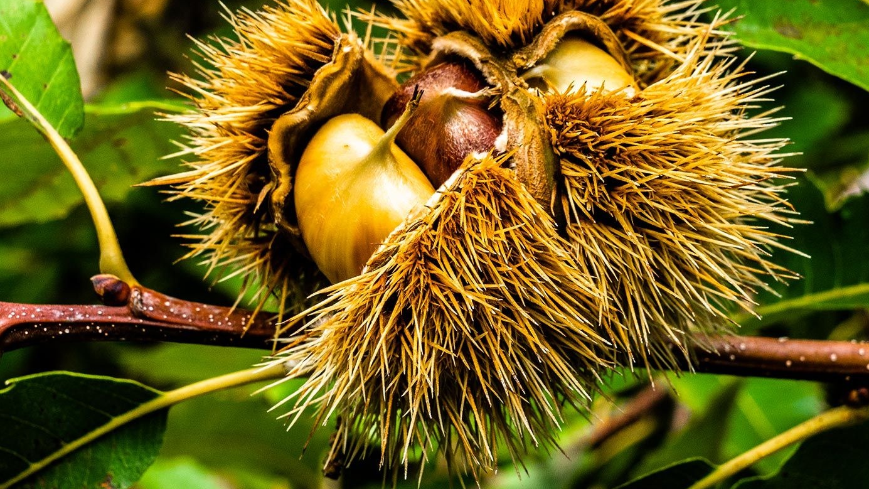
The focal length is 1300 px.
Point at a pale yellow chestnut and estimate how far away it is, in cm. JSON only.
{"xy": [354, 193], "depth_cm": 19.1}
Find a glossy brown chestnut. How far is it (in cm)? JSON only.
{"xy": [444, 118], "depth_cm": 19.8}
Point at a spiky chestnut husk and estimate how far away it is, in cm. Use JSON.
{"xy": [537, 194], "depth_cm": 19.4}
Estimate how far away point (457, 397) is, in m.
0.194
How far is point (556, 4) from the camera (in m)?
0.209
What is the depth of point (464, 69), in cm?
20.6
